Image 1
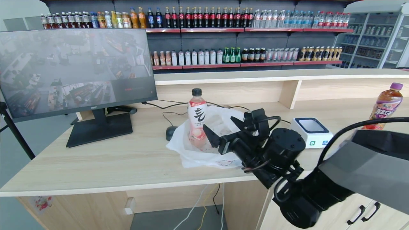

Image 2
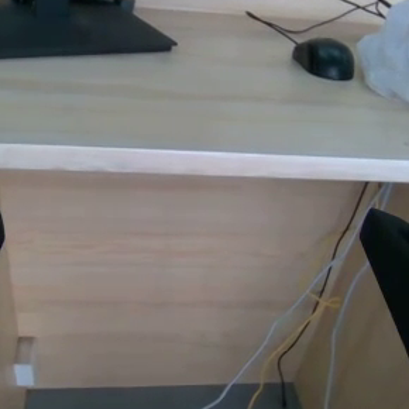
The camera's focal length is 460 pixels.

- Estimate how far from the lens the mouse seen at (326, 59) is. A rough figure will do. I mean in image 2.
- roughly 19 in
